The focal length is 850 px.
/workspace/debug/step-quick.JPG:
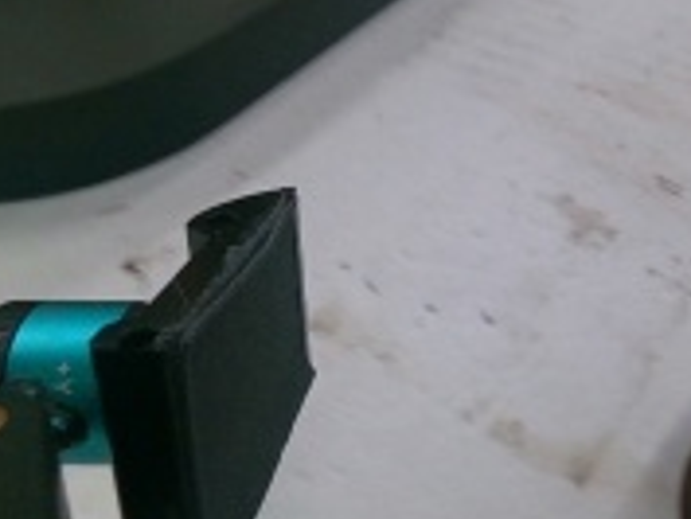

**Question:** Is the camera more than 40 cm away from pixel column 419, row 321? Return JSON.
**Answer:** {"answer": false}

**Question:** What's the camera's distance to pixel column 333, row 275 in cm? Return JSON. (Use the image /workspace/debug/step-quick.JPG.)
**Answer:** {"answer_cm": 21.7}

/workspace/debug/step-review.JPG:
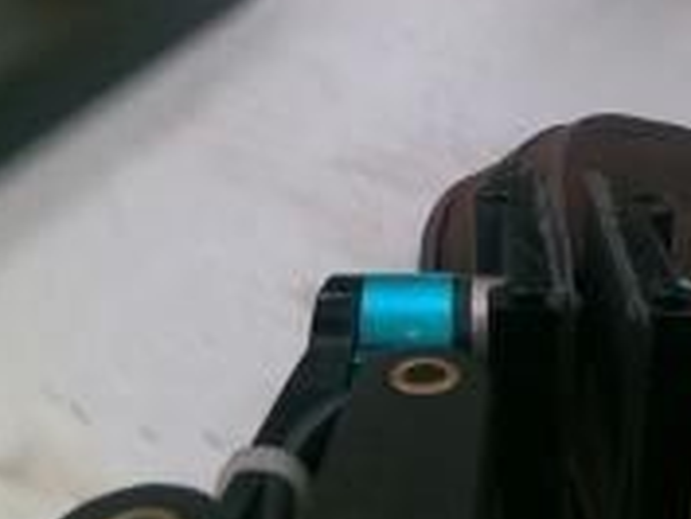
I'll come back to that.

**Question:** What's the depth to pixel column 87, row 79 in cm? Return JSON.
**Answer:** {"answer_cm": 27.5}

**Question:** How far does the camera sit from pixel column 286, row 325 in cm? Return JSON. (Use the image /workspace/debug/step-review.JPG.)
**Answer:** {"answer_cm": 21.9}

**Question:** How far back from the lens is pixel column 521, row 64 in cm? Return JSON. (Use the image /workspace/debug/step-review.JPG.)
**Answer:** {"answer_cm": 31.4}

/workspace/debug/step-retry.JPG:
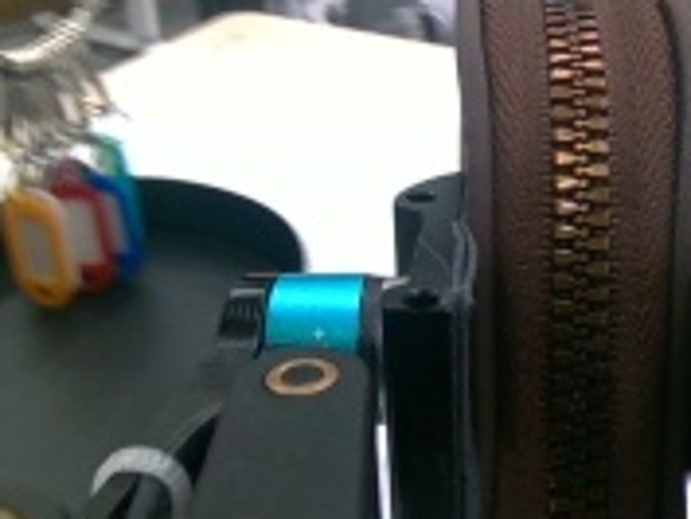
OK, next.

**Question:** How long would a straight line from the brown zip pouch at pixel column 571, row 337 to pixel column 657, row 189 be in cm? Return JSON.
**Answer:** {"answer_cm": 1.8}

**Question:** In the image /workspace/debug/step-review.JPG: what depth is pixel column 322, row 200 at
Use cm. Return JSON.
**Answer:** {"answer_cm": 25.4}

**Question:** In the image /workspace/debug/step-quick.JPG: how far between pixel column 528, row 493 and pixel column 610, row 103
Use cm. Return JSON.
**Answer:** {"answer_cm": 14.1}

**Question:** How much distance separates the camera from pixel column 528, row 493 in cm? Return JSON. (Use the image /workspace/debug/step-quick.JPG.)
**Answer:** {"answer_cm": 17.1}

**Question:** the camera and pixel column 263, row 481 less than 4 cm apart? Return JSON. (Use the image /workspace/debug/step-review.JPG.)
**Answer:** {"answer": false}

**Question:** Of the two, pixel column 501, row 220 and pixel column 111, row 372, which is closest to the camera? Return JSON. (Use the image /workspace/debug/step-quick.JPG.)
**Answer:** {"answer": "pixel column 111, row 372"}

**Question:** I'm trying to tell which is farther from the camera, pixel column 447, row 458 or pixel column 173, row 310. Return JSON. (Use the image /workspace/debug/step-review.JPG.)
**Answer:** {"answer": "pixel column 173, row 310"}

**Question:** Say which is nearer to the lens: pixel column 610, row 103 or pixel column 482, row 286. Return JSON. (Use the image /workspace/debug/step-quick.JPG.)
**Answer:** {"answer": "pixel column 482, row 286"}

